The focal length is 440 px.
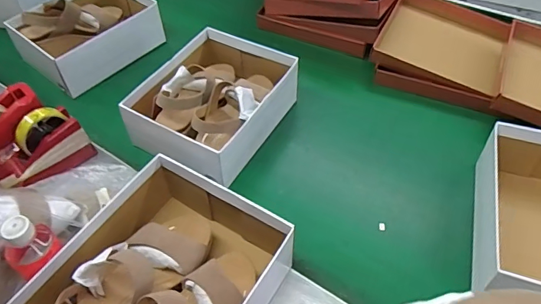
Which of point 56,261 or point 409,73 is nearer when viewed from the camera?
point 56,261

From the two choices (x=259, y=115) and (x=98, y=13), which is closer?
(x=259, y=115)

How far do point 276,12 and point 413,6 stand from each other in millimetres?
300

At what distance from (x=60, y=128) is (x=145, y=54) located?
352 millimetres

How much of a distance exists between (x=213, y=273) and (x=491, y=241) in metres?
0.362

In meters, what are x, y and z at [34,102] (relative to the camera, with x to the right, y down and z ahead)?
(-0.423, -0.089, 0.768)

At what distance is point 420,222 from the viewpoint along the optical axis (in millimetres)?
716

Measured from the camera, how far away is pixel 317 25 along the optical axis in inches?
38.40

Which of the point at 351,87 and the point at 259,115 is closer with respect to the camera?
the point at 259,115

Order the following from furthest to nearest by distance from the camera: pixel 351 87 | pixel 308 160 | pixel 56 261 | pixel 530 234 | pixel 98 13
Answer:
pixel 98 13
pixel 351 87
pixel 308 160
pixel 530 234
pixel 56 261

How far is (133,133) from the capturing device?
2.494ft

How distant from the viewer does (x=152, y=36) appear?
1007 millimetres

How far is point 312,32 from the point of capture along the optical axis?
0.990 metres

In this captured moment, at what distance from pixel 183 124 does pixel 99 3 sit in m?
0.534

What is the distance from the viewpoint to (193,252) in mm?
612

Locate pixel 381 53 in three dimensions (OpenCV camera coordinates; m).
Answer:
(0.223, -0.199, 0.891)

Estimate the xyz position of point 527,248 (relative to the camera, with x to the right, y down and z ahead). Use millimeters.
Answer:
(377, 141, 674)

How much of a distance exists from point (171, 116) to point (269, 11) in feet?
1.294

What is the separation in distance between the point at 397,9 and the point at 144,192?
66.5cm

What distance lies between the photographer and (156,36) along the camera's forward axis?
1016mm

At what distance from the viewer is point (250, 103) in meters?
0.731

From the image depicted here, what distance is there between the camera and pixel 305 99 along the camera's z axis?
924 mm

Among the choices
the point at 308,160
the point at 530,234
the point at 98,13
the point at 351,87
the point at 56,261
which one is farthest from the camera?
the point at 98,13
